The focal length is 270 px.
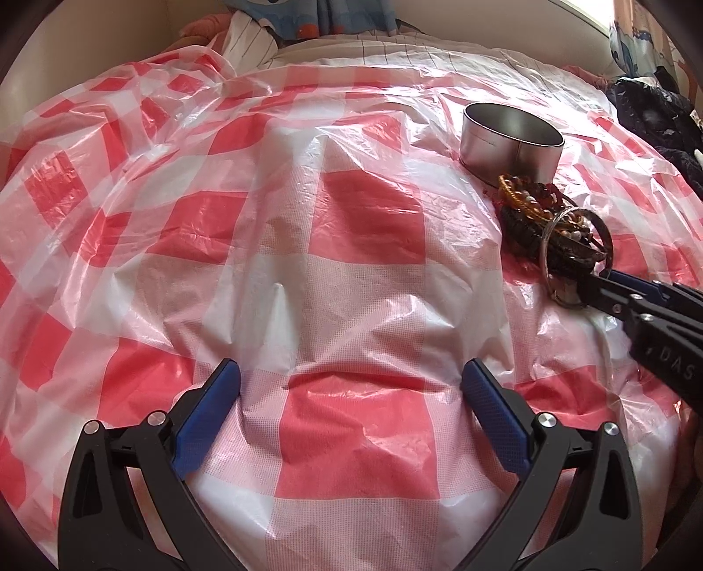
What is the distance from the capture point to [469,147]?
0.627ft

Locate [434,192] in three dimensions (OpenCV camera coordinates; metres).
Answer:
(0.050, -0.055, 0.147)

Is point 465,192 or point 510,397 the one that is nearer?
point 510,397

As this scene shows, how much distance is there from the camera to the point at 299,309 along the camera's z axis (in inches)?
4.57

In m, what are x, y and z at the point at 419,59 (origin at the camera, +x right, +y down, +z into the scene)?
(0.168, -0.539, 0.460)

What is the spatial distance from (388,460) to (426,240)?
9.9 cm

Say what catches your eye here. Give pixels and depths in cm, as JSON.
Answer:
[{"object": "open round metal tin", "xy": [510, 144], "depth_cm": 15.7}]

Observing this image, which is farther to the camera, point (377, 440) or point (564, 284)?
point (564, 284)

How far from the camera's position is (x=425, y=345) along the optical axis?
10.6 cm

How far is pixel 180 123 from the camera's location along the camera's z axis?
28.8cm

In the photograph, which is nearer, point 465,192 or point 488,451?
point 488,451

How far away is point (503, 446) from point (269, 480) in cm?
8.4

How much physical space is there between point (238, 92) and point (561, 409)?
1.802 ft

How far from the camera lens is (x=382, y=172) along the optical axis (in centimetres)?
14.9

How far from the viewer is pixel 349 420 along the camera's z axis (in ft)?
0.304

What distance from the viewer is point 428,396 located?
9.8cm

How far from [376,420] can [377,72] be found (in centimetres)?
45.5

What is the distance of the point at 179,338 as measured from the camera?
11.7 cm
